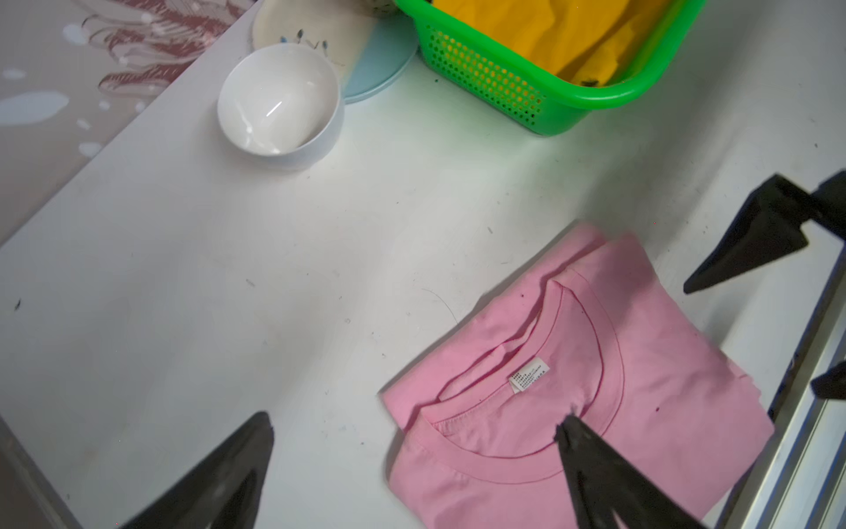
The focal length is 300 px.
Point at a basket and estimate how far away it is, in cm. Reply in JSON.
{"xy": [456, 61], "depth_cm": 30.5}
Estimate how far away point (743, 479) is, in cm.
25.2
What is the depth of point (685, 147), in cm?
32.0
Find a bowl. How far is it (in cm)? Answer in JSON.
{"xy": [280, 102], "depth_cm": 31.2}
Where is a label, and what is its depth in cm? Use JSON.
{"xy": [536, 368], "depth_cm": 27.0}
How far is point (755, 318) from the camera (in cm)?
27.6
